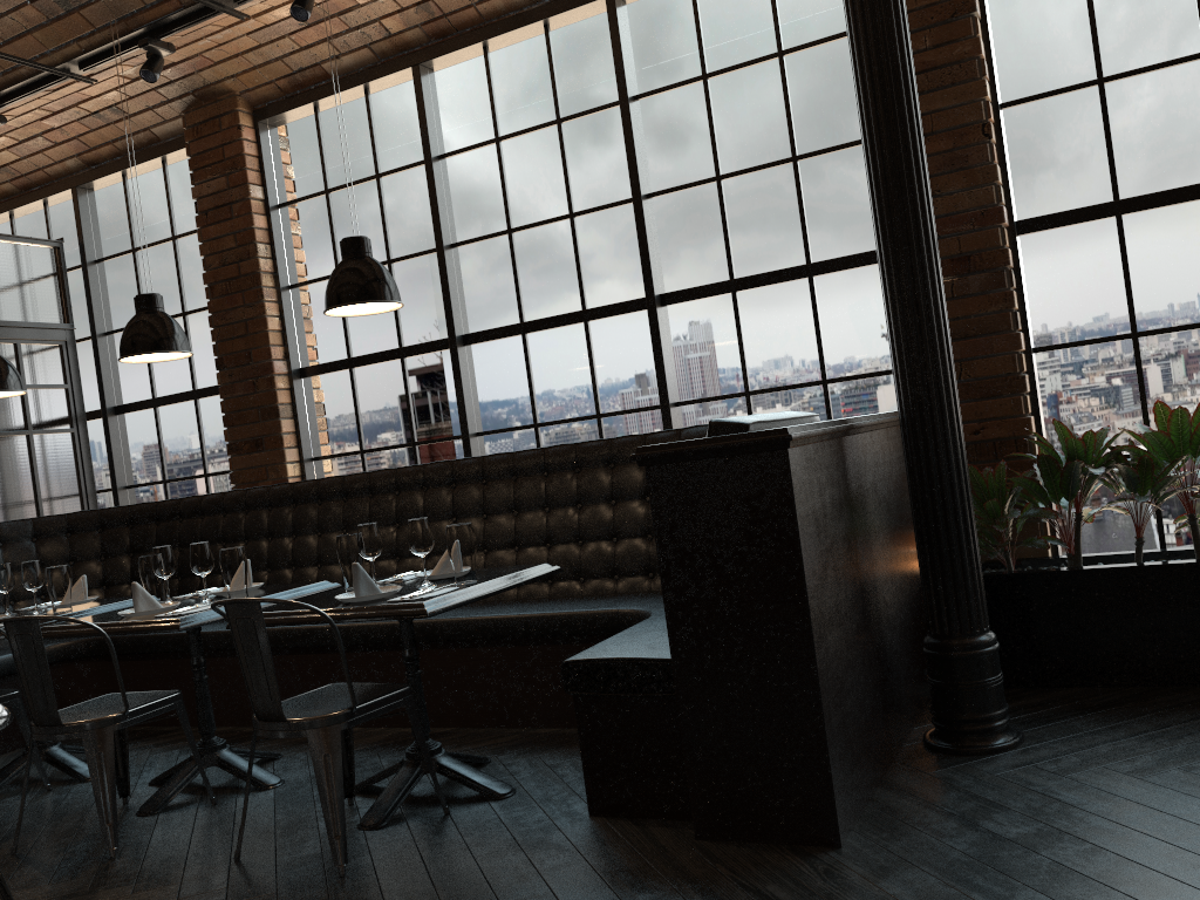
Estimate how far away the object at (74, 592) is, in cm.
500.9
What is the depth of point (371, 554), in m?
3.842
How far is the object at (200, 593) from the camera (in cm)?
461.2
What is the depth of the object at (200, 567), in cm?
424.7
